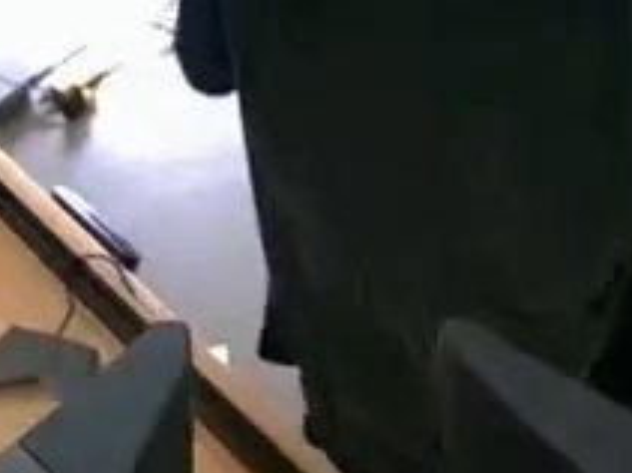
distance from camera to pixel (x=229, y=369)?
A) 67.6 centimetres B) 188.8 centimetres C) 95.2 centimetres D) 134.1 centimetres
A) 67.6 centimetres
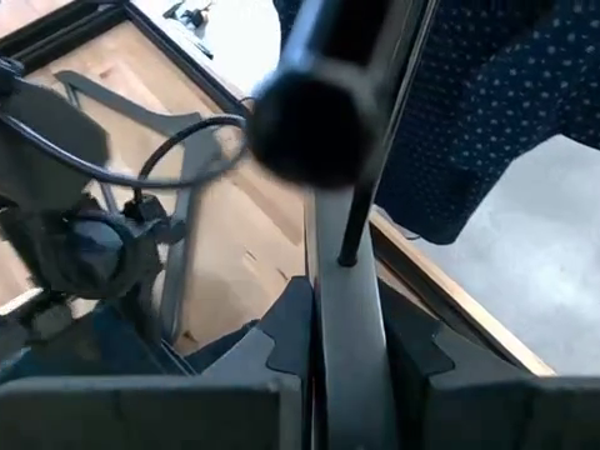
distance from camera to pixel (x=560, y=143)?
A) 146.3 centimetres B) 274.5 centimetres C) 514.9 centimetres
A) 146.3 centimetres
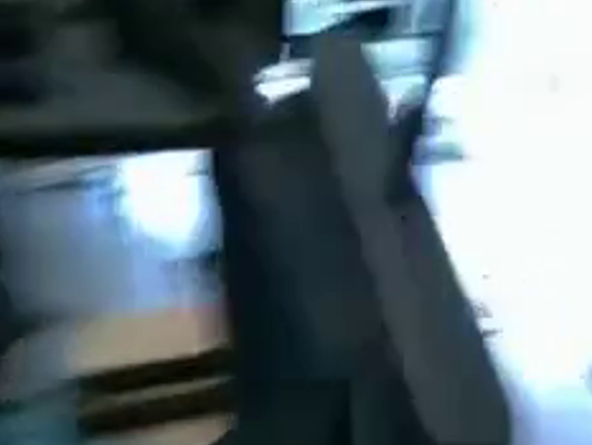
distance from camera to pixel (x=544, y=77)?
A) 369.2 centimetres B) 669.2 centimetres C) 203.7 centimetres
A) 369.2 centimetres
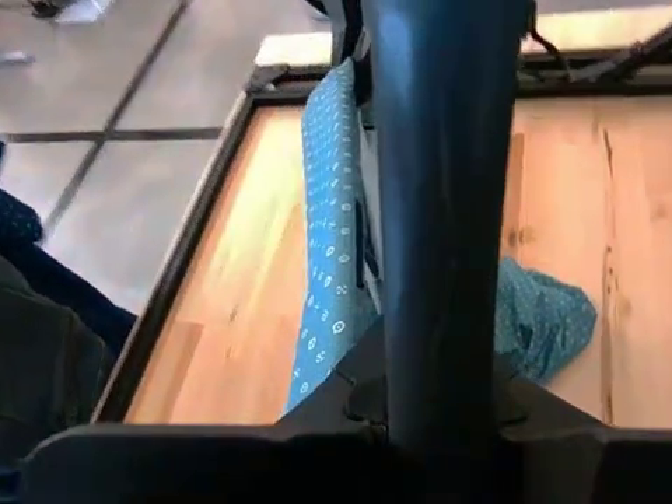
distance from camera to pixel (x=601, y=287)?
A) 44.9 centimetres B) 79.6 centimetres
A) 44.9 centimetres
